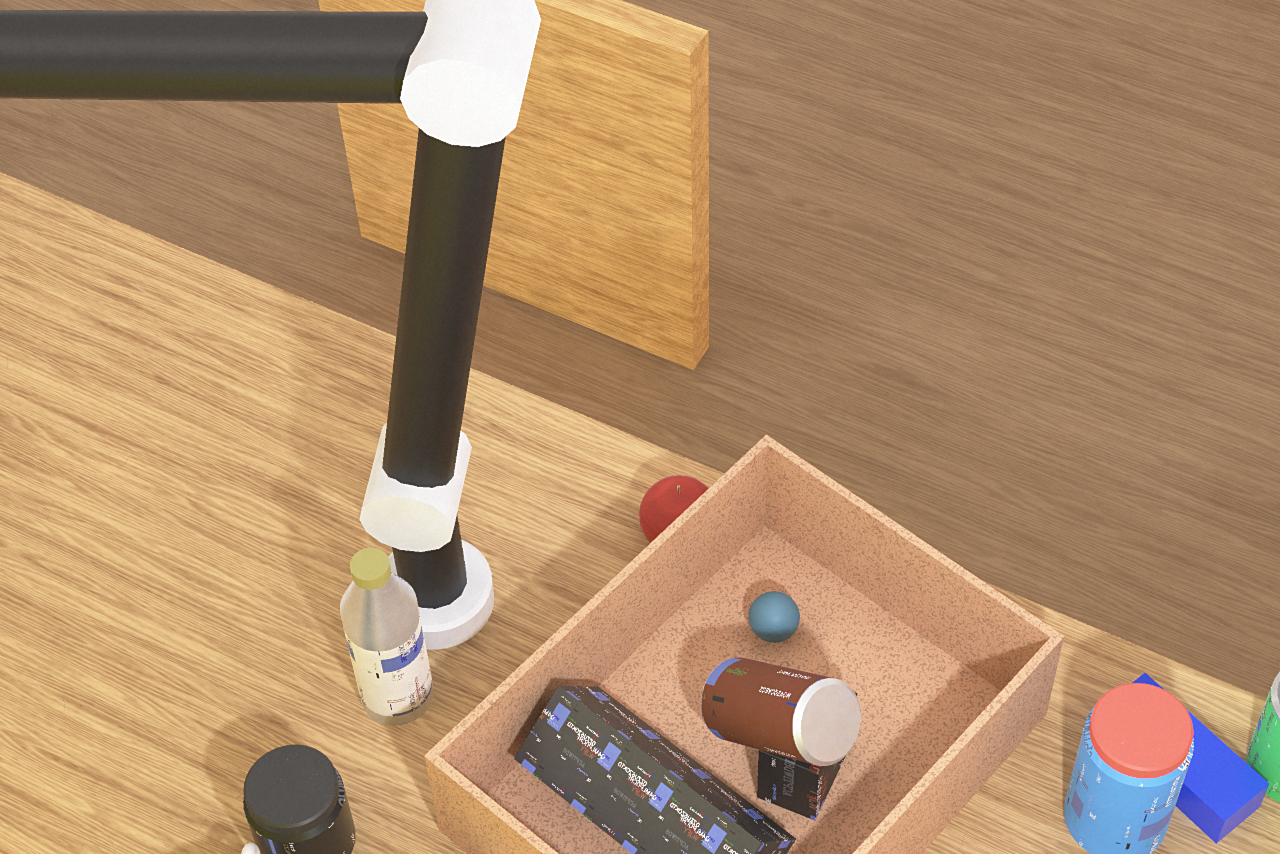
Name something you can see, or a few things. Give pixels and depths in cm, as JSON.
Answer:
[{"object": "jar", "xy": [1129, 770], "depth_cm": 166.4}]

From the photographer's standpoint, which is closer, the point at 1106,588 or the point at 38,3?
the point at 1106,588

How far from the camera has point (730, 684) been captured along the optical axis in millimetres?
1750

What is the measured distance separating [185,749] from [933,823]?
23.88 inches

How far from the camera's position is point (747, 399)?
126.03 inches

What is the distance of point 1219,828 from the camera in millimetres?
1764

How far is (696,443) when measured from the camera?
3.156m

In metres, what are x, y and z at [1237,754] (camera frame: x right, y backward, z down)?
(0.480, -1.829, 0.263)

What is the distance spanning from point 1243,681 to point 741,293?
911 millimetres

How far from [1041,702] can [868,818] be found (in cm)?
16.7

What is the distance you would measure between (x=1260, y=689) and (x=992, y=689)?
1.150m

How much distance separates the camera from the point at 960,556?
3.031m

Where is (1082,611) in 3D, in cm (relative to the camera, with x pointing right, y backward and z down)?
(57.8, -297.4, 24.1)

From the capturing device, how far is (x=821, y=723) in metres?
1.690

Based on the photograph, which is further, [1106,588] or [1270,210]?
[1270,210]

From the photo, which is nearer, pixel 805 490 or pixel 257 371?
pixel 805 490

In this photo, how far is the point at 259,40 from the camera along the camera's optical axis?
55.93 inches

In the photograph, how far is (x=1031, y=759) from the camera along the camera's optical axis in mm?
1831
